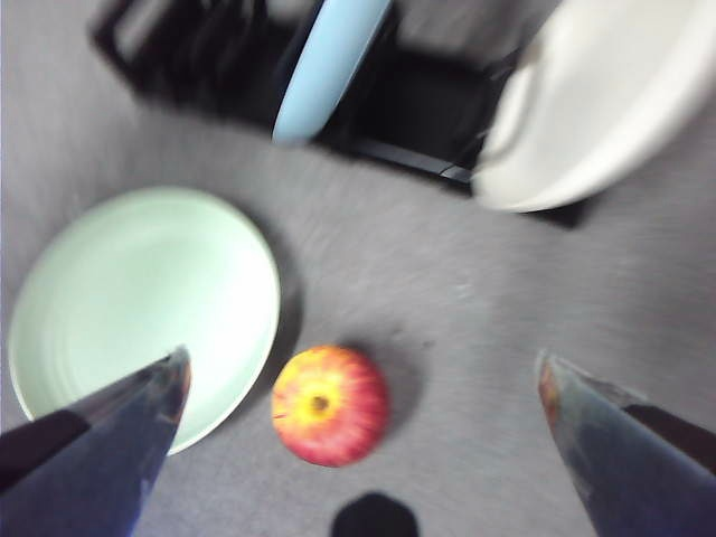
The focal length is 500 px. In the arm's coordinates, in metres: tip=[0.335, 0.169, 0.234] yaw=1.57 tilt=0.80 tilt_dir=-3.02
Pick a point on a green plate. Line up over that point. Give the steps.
Green plate: pixel (162, 269)
Where the gripper would land: (401, 441)
Gap right in the image ~ -0.181 m
Gap up in the image ~ 0.124 m
Image right, in the arm's axes = (cos(yaw), sin(yaw)) = (cos(1.57), sin(1.57)) = (0.001, 1.000)
Image up, in the arm's axes = (-sin(yaw), cos(yaw)) = (-1.000, 0.001)
Move = gap right * image right + gap up * image up = -0.181 * (0.001, 1.000) + 0.124 * (-1.000, 0.001) = (-0.124, -0.181) m
Goal = tip + move = (0.335, 0.169) + (-0.124, -0.181) = (0.211, -0.012) m
Length of the move = sqrt((-0.124)**2 + (-0.181)**2) = 0.219 m
Lined up already (within 0.02 m)? 0.219 >= 0.02, so no
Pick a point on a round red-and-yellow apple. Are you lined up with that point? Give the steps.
Round red-and-yellow apple: pixel (331, 407)
Where the gripper would land: (401, 441)
Gap right in the image ~ -0.037 m
Gap up in the image ~ 0.012 m
Image right, in the arm's axes = (cos(yaw), sin(yaw)) = (cos(1.57), sin(1.57)) = (0.001, 1.000)
Image up, in the arm's axes = (-sin(yaw), cos(yaw)) = (-1.000, 0.001)
Move = gap right * image right + gap up * image up = -0.037 * (0.001, 1.000) + 0.012 * (-1.000, 0.001) = (-0.012, -0.037) m
Goal = tip + move = (0.335, 0.169) + (-0.012, -0.037) = (0.323, 0.132) m
Length of the move = sqrt((-0.012)**2 + (-0.037)**2) = 0.039 m
Lined up (within 0.02 m)? 0.039 >= 0.02, so no
